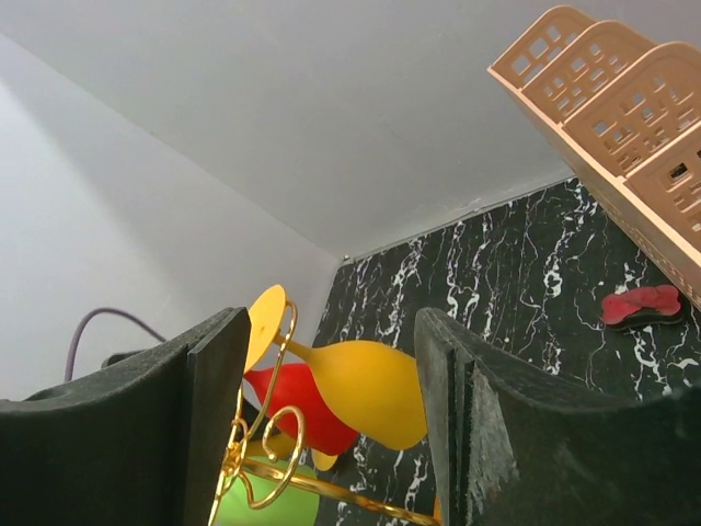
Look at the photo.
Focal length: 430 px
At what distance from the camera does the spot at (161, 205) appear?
Maybe 0.866 meters.

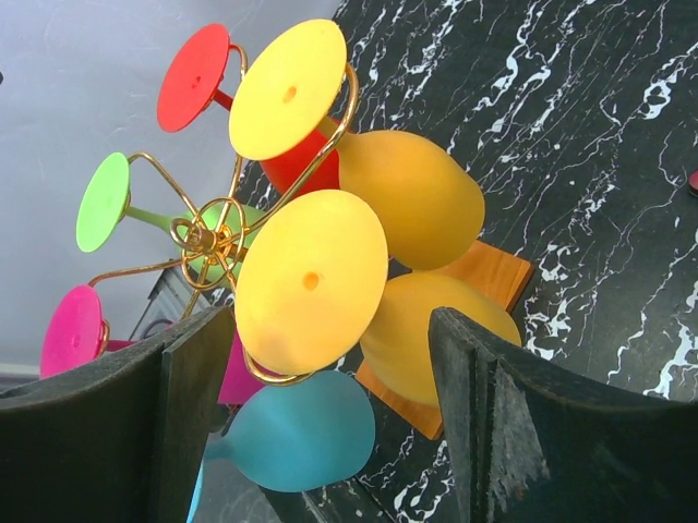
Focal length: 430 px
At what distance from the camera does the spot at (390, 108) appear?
Maybe 0.630 meters.

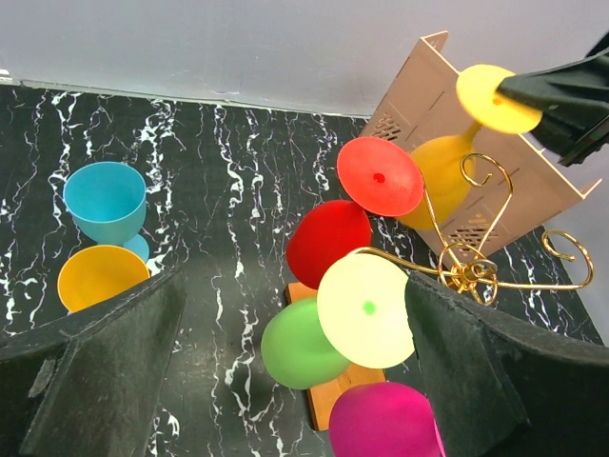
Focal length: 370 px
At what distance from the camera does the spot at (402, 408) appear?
Maybe 0.308 meters.

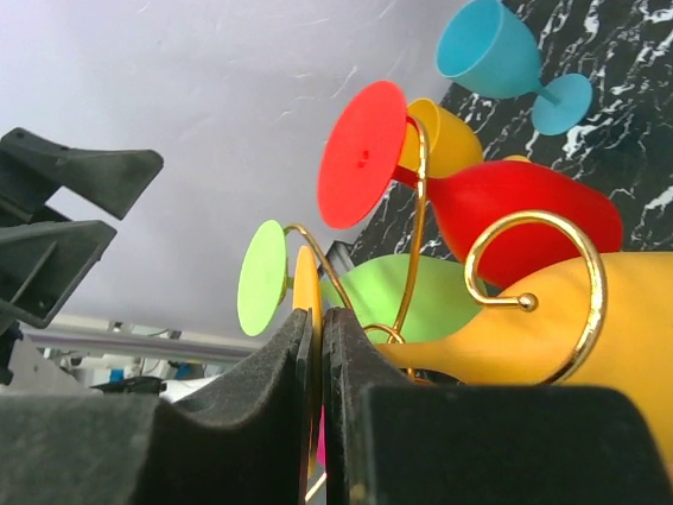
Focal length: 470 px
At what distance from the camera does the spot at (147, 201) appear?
Maybe 0.724 meters.

